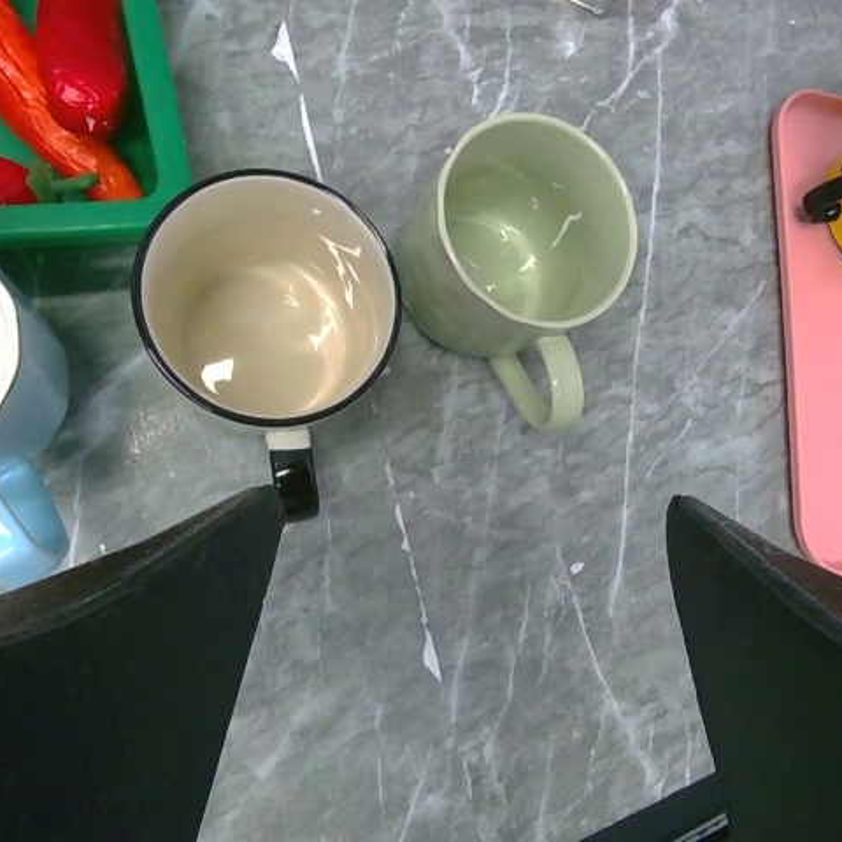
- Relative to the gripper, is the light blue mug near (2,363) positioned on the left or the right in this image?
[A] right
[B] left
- B
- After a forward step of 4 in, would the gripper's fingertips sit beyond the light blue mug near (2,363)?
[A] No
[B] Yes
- B
